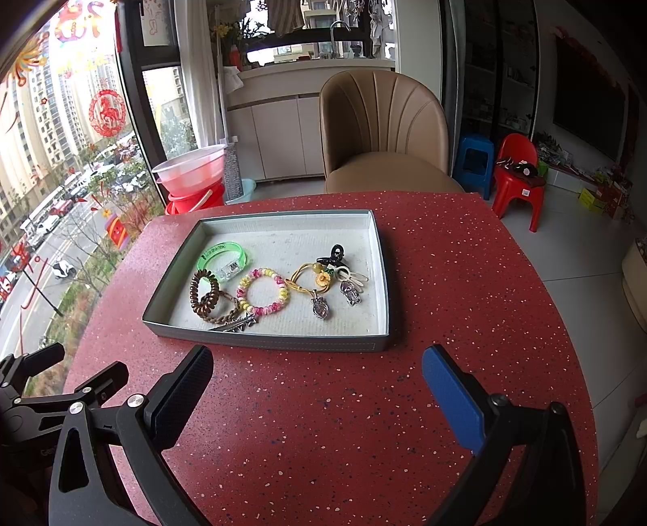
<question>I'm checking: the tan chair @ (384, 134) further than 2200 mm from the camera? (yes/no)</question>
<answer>no</answer>
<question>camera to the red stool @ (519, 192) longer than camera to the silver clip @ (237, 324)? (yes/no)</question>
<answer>yes</answer>
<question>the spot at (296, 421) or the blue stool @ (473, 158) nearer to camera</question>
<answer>the spot at (296, 421)</answer>
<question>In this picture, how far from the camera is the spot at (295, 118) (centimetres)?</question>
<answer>133.2 cm</answer>
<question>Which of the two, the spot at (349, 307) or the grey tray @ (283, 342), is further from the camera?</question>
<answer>the spot at (349, 307)</answer>
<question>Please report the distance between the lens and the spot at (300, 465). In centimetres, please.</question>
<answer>17.4 cm</answer>
